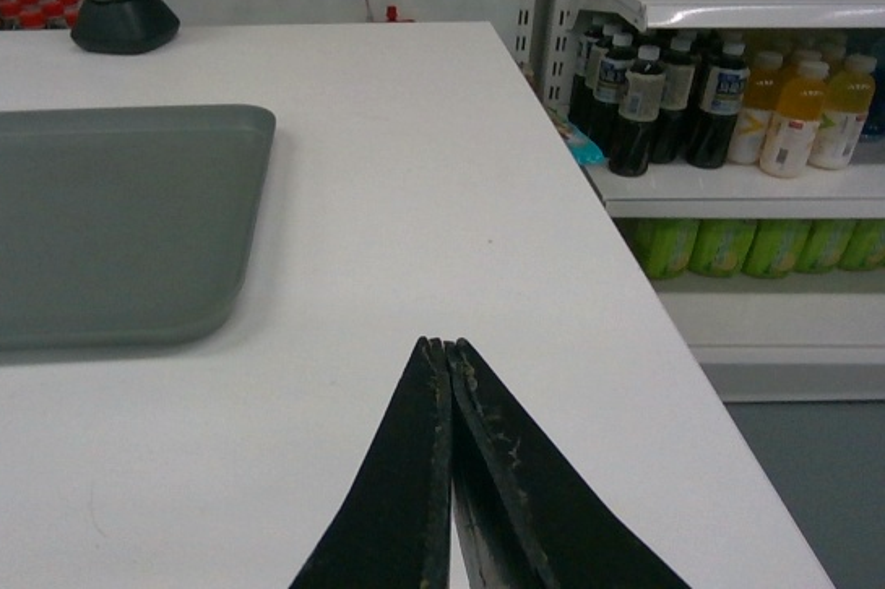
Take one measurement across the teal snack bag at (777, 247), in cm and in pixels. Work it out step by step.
True size ≈ 9.4 cm
Opposite edges: (754, 239), (798, 255)
Apparent size = √((798 - 754)² + (255 - 239)²) = 47 px
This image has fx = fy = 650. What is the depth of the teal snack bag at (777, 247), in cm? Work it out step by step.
Distance from the camera = focal length · true size / apparent size = 650 · 9.4 / 47 = 130.0 cm
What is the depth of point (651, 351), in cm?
30.0
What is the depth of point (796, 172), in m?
1.082
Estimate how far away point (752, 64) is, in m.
1.070
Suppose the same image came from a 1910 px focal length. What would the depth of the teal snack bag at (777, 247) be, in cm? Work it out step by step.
Distance from the camera = focal length · true size / apparent size = 1910 · 9.4 / 47 = 382.0 cm
